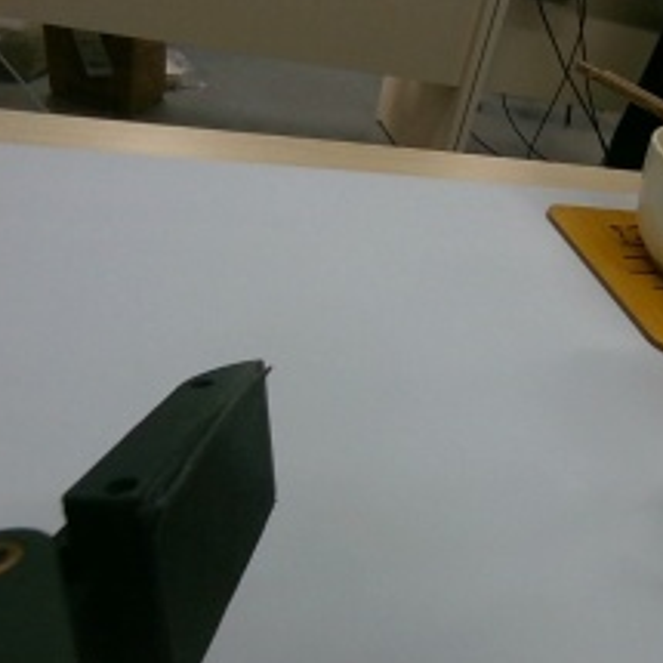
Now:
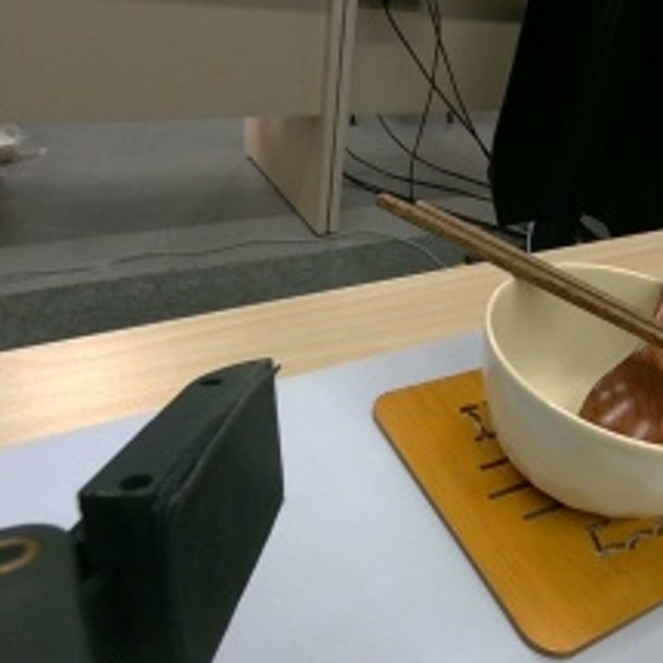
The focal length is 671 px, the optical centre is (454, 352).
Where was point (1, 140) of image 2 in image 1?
[171, 68]
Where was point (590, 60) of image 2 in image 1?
out of view
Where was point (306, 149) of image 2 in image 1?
[437, 117]
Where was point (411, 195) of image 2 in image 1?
hidden
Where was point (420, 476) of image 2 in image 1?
[581, 249]
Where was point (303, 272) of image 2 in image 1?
hidden
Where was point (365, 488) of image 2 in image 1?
[541, 247]
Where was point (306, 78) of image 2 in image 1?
[452, 50]
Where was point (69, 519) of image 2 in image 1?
[353, 210]
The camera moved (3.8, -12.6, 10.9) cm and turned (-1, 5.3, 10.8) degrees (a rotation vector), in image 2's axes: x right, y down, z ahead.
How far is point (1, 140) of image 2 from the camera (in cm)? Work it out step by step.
In image 1: (171, 68)
Lens distortion: small
Without the rotation = (171, 68) rotated by (1, -5.3, -10.8) degrees = (39, 107)
Disparity in x = 39 − 1 = 38 px
Pixels from centre = 39 − 454 = -415 px
Depth = (focal length × move right − pixels from centre × move ahead) / disparity = (671 × 3.8 − (-415) × 10.9) / 38 = (2549.8 − (-4523.5)) / 38 = 7073.3 / 38 = 186.1 cm
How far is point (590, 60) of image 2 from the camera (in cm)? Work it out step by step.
In image 1: out of view, so can't triangulate
Depth ≈ 135.0 cm
